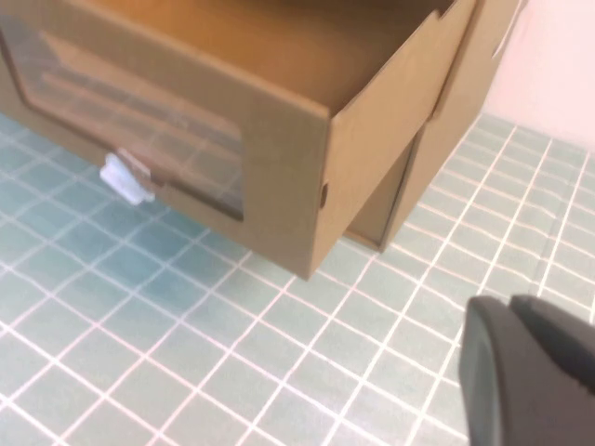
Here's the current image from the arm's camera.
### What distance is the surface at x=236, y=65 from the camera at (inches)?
18.2 in

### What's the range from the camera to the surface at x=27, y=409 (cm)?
37.7 cm

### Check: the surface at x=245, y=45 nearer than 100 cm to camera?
yes

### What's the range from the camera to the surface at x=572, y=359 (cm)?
8.9 cm

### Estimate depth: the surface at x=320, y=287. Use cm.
49.3 cm

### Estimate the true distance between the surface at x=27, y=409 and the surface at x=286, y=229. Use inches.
8.8 in

